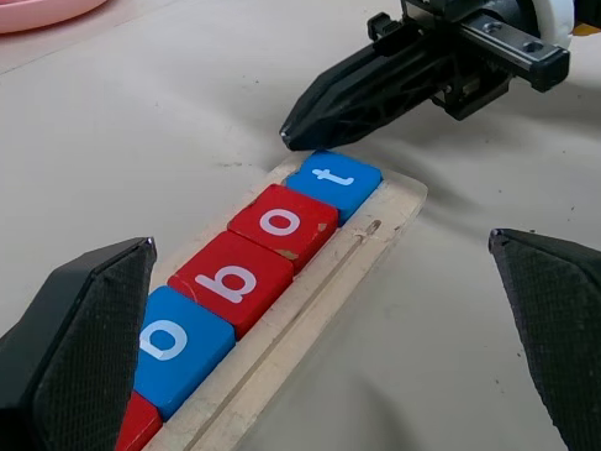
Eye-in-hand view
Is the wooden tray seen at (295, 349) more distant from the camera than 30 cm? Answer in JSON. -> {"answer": false}
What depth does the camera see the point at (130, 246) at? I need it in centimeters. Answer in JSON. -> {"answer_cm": 9.2}
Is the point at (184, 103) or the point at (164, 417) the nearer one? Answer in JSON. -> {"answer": "point at (164, 417)"}
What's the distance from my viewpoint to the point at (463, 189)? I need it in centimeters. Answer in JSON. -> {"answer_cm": 20.9}
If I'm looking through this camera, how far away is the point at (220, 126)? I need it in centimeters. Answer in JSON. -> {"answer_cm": 24.5}
